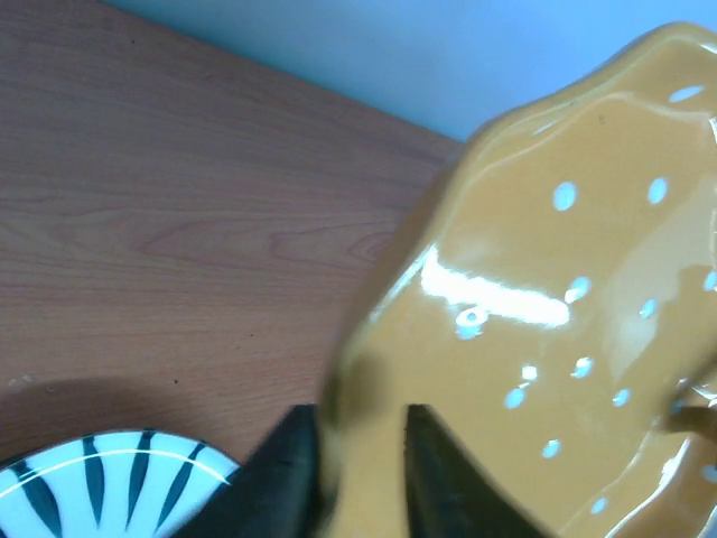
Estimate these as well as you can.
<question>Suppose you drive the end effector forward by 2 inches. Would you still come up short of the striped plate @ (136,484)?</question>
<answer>yes</answer>
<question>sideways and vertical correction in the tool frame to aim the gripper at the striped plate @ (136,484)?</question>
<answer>left 123 millimetres; down 135 millimetres</answer>
